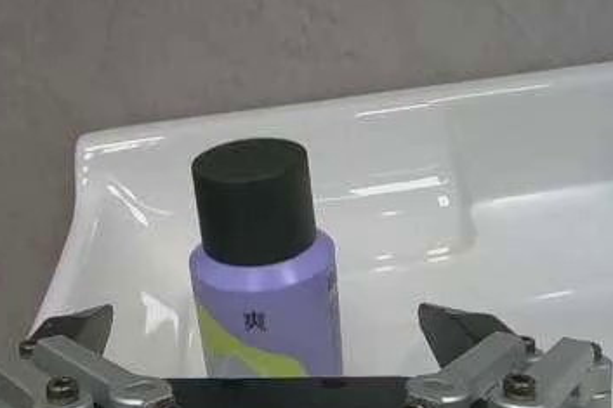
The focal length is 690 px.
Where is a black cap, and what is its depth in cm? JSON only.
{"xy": [254, 179], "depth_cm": 18.5}
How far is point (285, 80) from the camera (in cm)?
40.4
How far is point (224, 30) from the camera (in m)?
0.392
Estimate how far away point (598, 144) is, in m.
0.397
